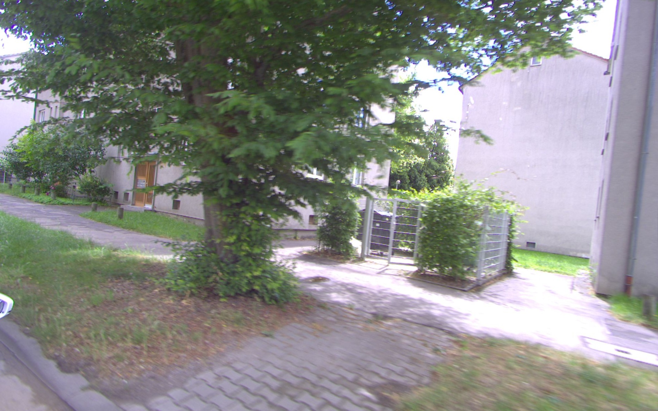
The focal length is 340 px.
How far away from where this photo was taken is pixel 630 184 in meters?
7.92

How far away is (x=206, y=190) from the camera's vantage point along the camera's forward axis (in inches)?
160

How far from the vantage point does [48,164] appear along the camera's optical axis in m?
16.1

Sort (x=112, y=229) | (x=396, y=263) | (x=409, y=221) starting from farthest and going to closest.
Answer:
1. (x=409, y=221)
2. (x=112, y=229)
3. (x=396, y=263)

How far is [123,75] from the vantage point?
2.91 m

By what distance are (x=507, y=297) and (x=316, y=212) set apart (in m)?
4.90

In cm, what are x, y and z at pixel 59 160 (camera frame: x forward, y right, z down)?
(1589, -1275, -244)

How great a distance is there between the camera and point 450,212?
736 cm

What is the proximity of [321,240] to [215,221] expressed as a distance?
5573 mm

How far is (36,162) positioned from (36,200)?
3400 millimetres

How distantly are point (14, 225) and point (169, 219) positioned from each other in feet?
18.1

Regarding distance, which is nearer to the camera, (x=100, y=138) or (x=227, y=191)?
(x=227, y=191)

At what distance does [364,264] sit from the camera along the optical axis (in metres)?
8.69

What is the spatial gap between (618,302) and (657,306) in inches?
35.1

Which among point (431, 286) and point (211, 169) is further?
point (431, 286)

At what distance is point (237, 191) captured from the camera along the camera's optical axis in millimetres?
4316

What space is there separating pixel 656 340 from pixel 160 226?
1177 centimetres

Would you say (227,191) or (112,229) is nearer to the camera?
(227,191)

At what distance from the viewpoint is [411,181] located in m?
58.0

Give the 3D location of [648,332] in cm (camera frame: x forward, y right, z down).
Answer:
(540, 509, 181)

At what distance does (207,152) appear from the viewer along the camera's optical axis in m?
3.56

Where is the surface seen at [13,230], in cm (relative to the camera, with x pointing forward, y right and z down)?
(690, -648, 31)

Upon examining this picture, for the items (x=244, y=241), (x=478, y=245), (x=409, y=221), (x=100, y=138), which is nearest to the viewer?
(x=244, y=241)
